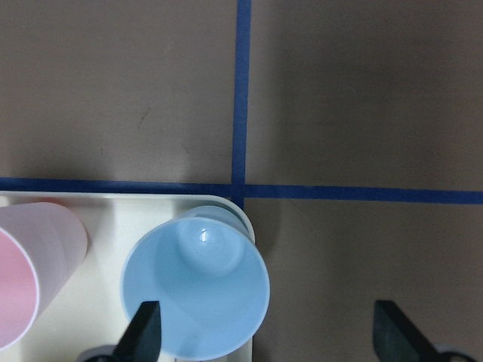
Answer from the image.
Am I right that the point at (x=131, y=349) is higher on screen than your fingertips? no
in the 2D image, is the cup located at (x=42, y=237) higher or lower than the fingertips higher
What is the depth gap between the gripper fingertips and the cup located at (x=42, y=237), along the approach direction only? 40 millimeters
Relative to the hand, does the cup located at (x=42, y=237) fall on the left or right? left
